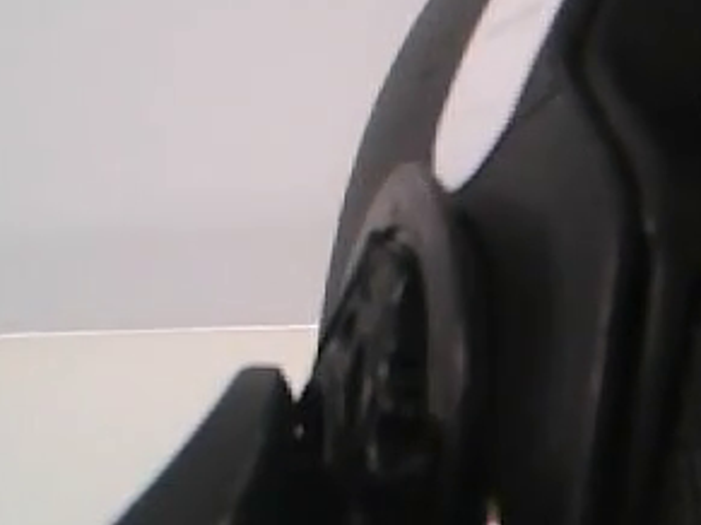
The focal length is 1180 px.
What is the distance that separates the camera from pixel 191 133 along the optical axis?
35.02 inches

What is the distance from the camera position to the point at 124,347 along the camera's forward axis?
1217mm

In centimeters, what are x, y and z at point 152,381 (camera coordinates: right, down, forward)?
(-18.7, 11.2, 117.5)

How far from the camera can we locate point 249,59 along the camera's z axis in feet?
2.583

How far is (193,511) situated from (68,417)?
1165mm

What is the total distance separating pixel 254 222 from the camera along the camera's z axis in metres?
0.988

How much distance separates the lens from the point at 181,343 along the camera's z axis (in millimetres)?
1176

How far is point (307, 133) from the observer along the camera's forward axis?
848 mm

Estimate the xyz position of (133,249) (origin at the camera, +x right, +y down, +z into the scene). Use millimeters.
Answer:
(-193, -13, 1087)

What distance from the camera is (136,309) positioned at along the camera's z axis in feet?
3.958

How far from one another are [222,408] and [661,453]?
4.5 centimetres

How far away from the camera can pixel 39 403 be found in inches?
49.16

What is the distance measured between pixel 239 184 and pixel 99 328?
40.6 centimetres

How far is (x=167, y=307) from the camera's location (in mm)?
1180

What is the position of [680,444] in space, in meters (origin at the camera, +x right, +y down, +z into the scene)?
(0.021, 0.011, 0.074)
